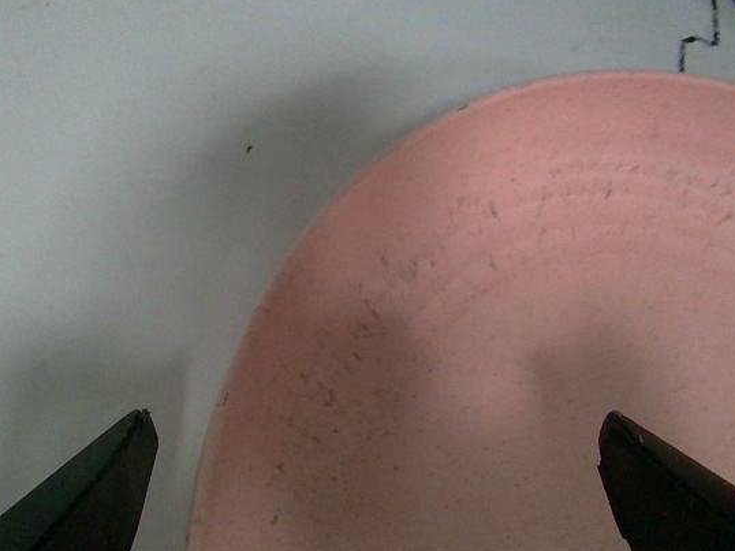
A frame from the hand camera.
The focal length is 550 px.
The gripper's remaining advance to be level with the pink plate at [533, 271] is 52 millimeters.
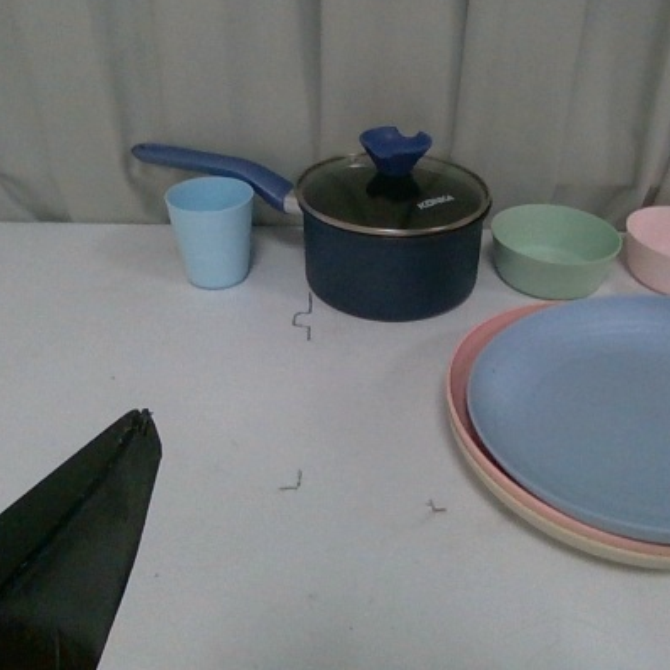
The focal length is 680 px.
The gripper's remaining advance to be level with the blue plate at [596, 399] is 290 millimeters.
